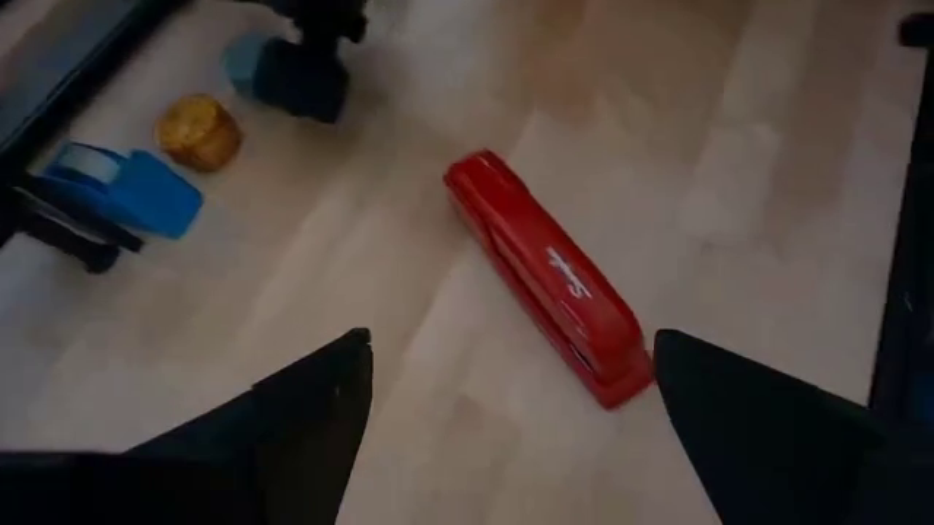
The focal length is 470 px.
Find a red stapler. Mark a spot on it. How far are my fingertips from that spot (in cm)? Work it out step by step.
Where the fingertips would meet: pixel (514, 349), depth ≈ 11.0 cm
Red stapler: pixel (547, 277), depth ≈ 26.2 cm
Ahead = object depth - fingertip depth = 26.2 - 11.0 = 15.2 cm
Right of the fingertips ≈ 3.3 cm
Down from the fingertips ≈ -1.3 cm
Distance = sqrt(ahead^2 + right^2 + down^2) = sqrt(15.2^2 + 3.3^2 + (-1.3)^2) = 15.6 cm
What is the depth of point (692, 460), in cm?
9.2
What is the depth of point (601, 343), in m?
0.238
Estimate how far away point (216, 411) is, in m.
0.066
